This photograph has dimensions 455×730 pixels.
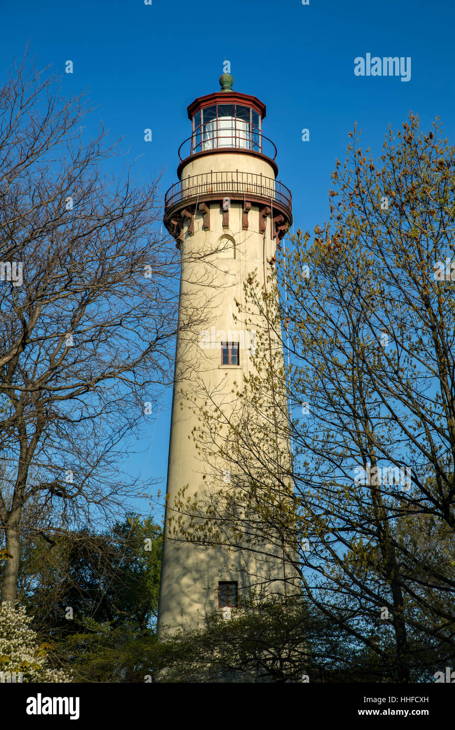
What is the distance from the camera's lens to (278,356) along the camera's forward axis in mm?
14203

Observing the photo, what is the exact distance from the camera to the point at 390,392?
11086 millimetres

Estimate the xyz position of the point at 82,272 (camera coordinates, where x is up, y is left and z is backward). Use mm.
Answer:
(1582, 2470, -11586)

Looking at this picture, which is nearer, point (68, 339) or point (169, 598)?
point (68, 339)

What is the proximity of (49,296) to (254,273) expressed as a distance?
426cm

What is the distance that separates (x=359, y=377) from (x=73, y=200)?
18.8 feet

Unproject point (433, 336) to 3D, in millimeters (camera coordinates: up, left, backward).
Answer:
(457, -3280, -10828)

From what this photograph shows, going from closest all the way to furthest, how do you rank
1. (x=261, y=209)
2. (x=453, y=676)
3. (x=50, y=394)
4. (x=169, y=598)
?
(x=453, y=676)
(x=50, y=394)
(x=169, y=598)
(x=261, y=209)

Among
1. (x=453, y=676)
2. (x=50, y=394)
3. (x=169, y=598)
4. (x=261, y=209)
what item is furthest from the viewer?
(x=261, y=209)

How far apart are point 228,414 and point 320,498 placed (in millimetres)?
8618

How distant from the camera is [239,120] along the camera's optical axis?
80.1ft

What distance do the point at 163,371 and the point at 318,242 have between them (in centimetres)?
371

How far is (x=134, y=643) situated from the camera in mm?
17906

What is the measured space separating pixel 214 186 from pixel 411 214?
12392 millimetres

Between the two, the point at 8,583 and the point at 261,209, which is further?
the point at 261,209

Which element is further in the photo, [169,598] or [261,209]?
[261,209]

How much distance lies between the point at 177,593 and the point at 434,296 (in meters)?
12.0

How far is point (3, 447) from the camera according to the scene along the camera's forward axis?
11.9 m

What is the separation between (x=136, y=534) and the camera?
57.5ft

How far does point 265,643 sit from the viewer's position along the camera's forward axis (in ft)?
43.9

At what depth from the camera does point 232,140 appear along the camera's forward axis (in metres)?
24.0

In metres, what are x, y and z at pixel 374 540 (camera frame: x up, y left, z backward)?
(-2.84, -2.38, -11.00)

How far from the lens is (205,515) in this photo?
753 inches
